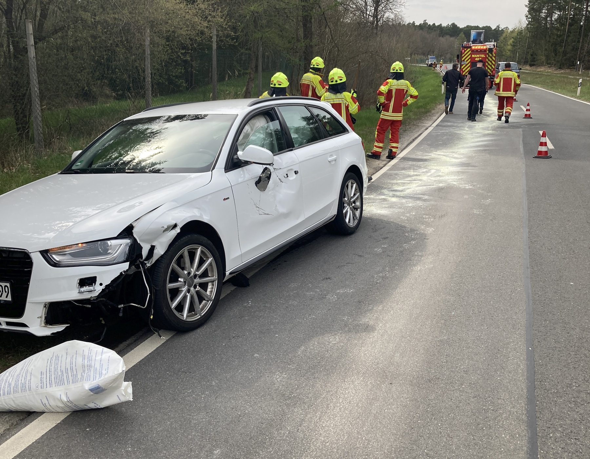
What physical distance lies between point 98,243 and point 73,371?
2.75ft

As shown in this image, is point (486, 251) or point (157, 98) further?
point (157, 98)

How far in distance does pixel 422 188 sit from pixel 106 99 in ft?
29.5

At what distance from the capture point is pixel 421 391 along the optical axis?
3.50 meters

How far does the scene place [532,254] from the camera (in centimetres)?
607

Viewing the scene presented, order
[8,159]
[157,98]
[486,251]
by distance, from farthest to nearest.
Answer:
[157,98] > [8,159] > [486,251]

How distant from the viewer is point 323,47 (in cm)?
2047

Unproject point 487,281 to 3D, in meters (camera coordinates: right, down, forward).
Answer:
(1.76, 0.48, 5.32)

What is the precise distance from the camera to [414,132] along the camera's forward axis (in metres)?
17.4

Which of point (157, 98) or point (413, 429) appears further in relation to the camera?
point (157, 98)

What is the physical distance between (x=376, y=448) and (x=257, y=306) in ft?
6.92

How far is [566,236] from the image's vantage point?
22.1 ft

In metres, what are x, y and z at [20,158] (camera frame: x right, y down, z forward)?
(-4.73, -1.22, 10.03)

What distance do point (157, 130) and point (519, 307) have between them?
346cm

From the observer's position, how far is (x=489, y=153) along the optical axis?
1327cm

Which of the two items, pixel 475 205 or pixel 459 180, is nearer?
pixel 475 205

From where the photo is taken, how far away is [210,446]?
299 cm

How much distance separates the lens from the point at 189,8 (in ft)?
53.6

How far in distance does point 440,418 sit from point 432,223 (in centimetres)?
445

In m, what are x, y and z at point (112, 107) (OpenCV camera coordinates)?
(-4.62, -3.09, 14.74)

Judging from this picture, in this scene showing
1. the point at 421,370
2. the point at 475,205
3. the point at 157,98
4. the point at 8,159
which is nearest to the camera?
the point at 421,370

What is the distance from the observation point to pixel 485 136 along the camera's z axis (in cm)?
1645

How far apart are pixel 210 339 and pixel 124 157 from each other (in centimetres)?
184
